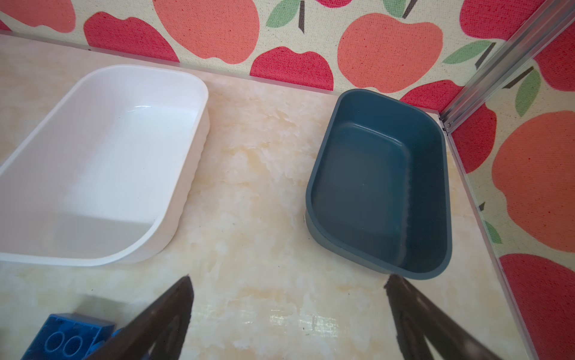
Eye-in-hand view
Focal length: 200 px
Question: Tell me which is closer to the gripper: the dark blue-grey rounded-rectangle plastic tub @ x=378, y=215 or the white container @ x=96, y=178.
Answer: The dark blue-grey rounded-rectangle plastic tub.

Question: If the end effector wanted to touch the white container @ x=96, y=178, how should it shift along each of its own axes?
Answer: Left 9.8 in, down 1.4 in and forward 6.7 in.

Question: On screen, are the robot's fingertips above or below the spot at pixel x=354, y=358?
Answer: Above.

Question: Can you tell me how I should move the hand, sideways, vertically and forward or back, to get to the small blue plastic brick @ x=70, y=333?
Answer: Left 7.6 in, down 4.4 in and forward 1.6 in.

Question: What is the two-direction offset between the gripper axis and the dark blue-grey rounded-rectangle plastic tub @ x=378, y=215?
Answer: Right 5.1 in and down 3.7 in.

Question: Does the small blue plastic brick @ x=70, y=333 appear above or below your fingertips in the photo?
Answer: Below.

